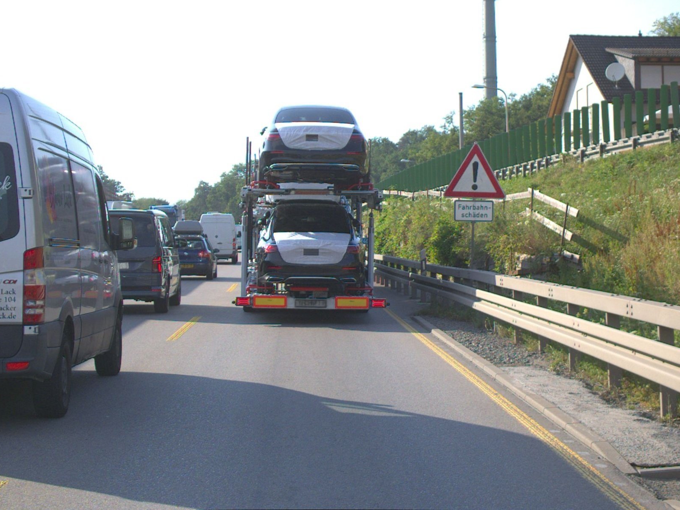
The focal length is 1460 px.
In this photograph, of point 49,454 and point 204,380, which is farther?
point 204,380

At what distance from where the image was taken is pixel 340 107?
78.1 ft

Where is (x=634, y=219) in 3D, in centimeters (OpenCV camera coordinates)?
(595, -72, 2950)

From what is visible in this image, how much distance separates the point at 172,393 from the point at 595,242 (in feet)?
53.8

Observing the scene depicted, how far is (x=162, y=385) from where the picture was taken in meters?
14.7

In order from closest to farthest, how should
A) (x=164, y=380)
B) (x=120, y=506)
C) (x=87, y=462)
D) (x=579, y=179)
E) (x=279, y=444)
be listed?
(x=120, y=506) < (x=87, y=462) < (x=279, y=444) < (x=164, y=380) < (x=579, y=179)

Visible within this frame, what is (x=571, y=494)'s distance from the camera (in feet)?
28.5

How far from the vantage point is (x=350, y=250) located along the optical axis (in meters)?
23.8

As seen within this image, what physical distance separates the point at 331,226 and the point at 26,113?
1379 cm

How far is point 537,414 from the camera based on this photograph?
12.4 metres

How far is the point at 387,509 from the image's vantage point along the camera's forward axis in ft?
26.6

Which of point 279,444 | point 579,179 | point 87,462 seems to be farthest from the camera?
point 579,179

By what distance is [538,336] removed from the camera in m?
18.9

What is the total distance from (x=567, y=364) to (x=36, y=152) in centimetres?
726

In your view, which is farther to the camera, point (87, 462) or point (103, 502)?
point (87, 462)

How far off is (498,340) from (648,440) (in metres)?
9.94

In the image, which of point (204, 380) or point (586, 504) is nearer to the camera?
point (586, 504)

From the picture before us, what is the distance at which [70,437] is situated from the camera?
10879 millimetres

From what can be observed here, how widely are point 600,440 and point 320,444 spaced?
2003 millimetres

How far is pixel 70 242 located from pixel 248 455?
2.78m

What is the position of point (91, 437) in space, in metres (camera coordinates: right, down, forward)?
(-1.87, 1.36, 10.95)

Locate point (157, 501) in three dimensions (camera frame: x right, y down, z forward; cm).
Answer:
(-105, 140, 831)

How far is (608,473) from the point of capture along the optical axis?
9340 millimetres
